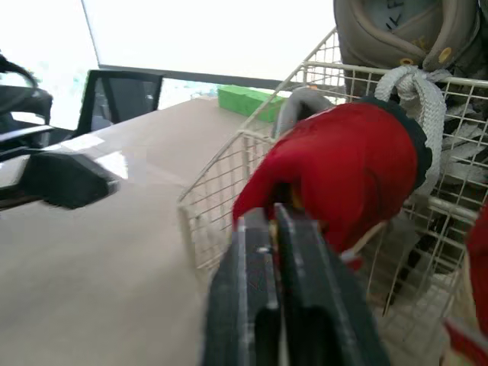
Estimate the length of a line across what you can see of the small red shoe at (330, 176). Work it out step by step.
Physical span ~ 5.2 cm
Opposite edges: (284, 135), (379, 221)
Span in the image = sqrt((379 - 284)**2 + (221 - 135)**2) = 128 px
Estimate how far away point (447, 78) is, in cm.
15.9
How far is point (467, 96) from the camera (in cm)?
15.7
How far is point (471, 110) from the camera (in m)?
0.160
